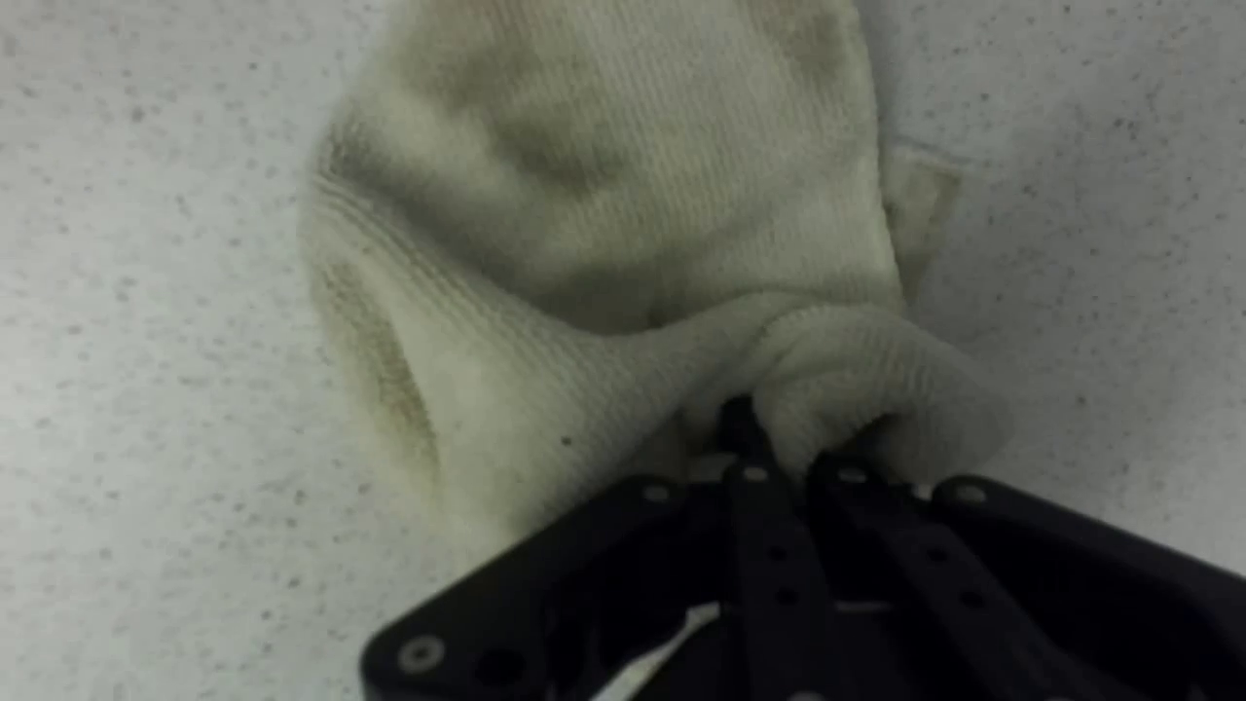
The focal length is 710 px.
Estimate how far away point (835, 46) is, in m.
0.16
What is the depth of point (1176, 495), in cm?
20.9
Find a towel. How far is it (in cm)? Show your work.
Pixel: (620, 230)
Endpoints: (316, 306), (956, 187)
Span in the image = √((956 - 316)² + (306 - 187)²) = 651 px
Actual span ≈ 14.9 cm
Depth = focal length · actual span / span in the image = 710 · 14.9 / 651 = 16.3 cm
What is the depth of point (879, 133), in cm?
16.6
